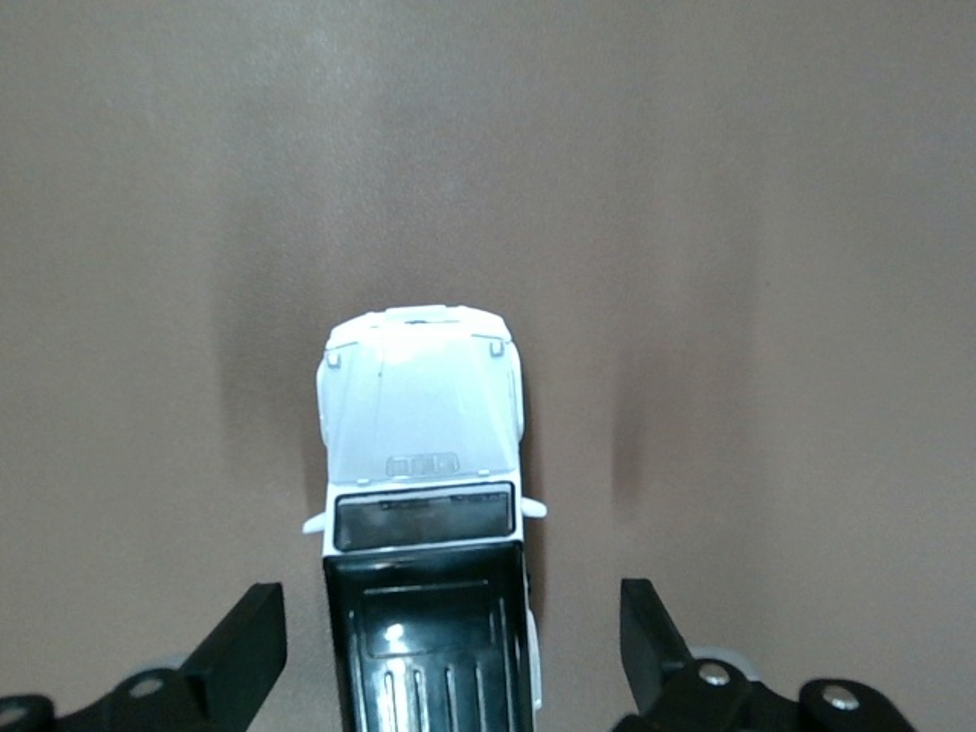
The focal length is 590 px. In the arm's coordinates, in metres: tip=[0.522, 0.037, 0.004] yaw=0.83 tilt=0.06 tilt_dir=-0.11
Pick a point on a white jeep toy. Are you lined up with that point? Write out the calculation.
White jeep toy: pixel (421, 502)
Where the gripper would land: (455, 596)
Offset right in the picture ≈ -0.006 m
Offset up in the picture ≈ 0.038 m
Picture right, in the arm's axes = (cos(yaw), sin(yaw)) = (cos(0.83), sin(0.83)) = (0.675, 0.738)
Picture up, in the arm's axes = (-sin(yaw), cos(yaw)) = (-0.738, 0.675)
Move = offset right × picture right + offset up × picture up = -0.006 × (0.675, 0.738) + 0.038 × (-0.738, 0.675) = (-0.032, 0.021) m
New position = tip + move = (0.522, 0.037) + (-0.032, 0.021) = (0.490, 0.058) m
Length of the move = √((-0.032)² + 0.021²) = 0.038 m
Lined up (within 0.02 m)? 0.038 ≥ 0.02, so no
